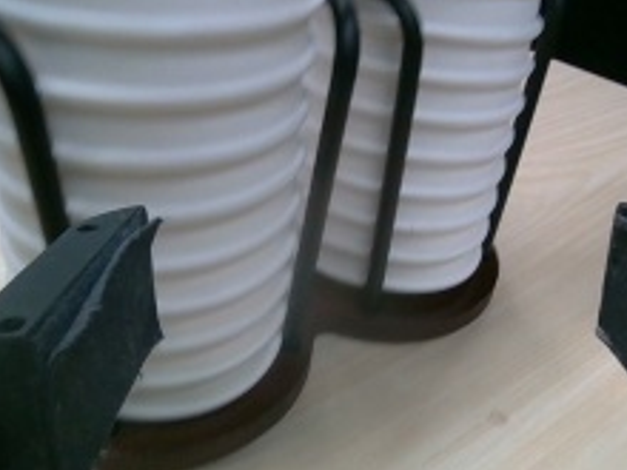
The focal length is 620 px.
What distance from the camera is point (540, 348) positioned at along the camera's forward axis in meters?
0.245

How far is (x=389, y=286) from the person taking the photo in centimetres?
23.4

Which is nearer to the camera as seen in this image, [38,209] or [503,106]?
[38,209]

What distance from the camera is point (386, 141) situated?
0.203 metres

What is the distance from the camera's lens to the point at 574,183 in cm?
36.7

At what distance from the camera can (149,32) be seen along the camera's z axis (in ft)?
0.386

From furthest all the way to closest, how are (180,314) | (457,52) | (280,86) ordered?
(457,52) > (180,314) > (280,86)

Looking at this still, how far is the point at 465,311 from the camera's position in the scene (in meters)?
0.244

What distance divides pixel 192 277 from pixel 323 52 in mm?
72

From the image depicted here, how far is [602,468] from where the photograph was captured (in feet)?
0.662

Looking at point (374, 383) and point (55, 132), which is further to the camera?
point (374, 383)

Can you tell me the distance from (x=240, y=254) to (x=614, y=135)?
37.0 centimetres

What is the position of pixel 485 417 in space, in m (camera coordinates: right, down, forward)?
(0.059, 0.062, 0.214)

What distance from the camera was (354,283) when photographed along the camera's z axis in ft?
0.775

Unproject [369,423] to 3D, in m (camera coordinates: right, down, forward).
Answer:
(0.018, 0.062, 0.208)

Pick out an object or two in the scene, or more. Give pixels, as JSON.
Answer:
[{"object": "wire uprights", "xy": [21, 118]}]

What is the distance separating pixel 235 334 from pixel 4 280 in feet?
0.391

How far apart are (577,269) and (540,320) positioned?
50 millimetres
